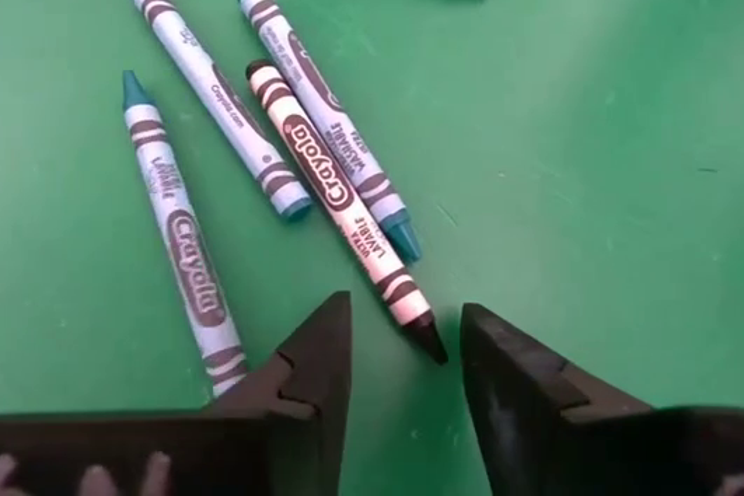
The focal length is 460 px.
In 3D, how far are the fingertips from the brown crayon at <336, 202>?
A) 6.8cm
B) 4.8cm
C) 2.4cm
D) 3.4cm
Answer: D
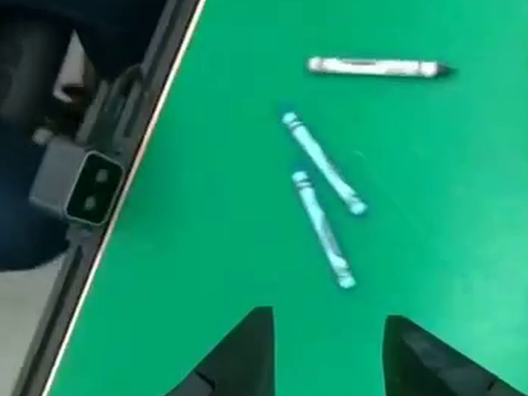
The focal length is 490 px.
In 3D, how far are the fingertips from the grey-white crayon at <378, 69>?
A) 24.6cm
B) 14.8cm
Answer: A
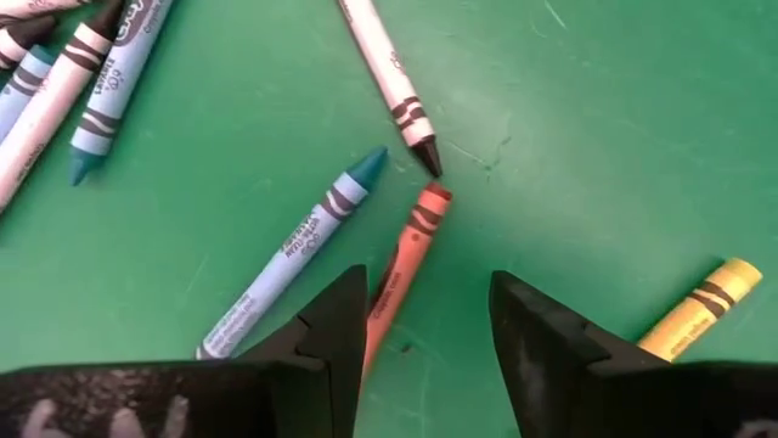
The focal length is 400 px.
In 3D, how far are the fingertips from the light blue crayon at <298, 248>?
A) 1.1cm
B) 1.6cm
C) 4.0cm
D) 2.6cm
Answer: C
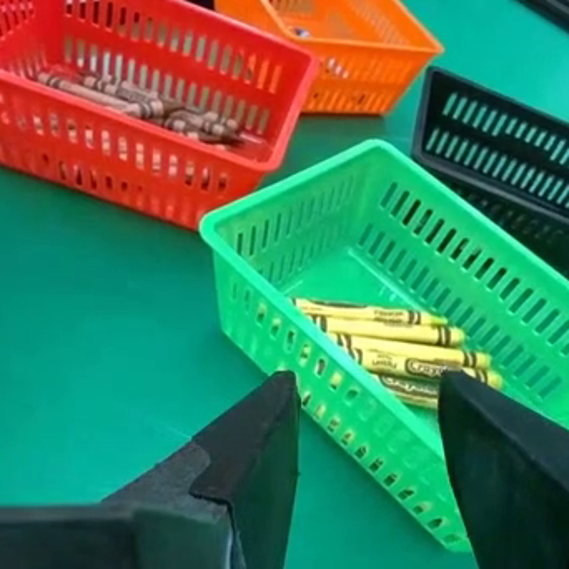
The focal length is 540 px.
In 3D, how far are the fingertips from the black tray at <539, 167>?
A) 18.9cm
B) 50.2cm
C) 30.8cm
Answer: C
